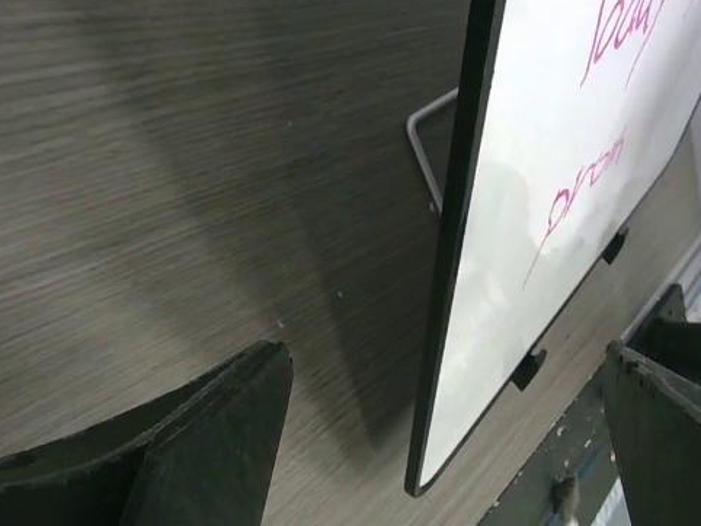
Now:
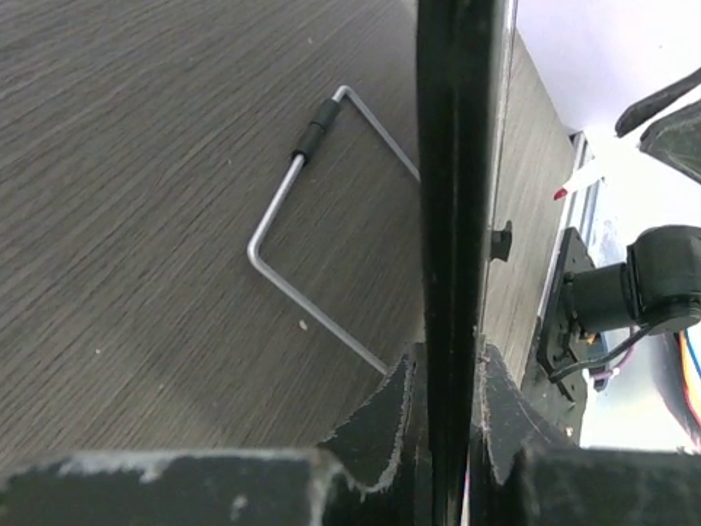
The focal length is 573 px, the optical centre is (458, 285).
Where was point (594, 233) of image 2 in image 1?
[697, 304]
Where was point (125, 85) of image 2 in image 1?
out of view
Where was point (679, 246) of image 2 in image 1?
out of view
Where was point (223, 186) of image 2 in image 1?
[417, 66]
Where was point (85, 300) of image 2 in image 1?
[298, 80]
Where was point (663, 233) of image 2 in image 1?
out of view
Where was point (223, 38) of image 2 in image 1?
out of view
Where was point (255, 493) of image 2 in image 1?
on the gripper
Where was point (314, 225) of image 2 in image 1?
hidden
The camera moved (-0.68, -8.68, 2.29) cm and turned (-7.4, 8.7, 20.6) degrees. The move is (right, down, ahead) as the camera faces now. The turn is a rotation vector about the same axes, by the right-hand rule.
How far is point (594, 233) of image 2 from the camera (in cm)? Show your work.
Same point in image 1: (697, 304)
Lens distortion: small
With the camera's turn undone = (697, 304) rotated by (7.4, -8.7, -20.6) degrees = (583, 165)
Parallax in y = 165 - 233 = -68 px
Pixels from centre = 165 - 285 = -120 px
Depth = (focal length * move down - pixels from centre * move ahead) / parallax = (573 * (-8.68) - (-120) * 2.29) / (-68) = (-4973.64 - (-274.8)) / (-68) = -4698.84 / (-68) = 69.1 cm
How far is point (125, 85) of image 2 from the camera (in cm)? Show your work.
Same point in image 1: out of view, so can't triangulate
Estimated depth: about 22.7 cm
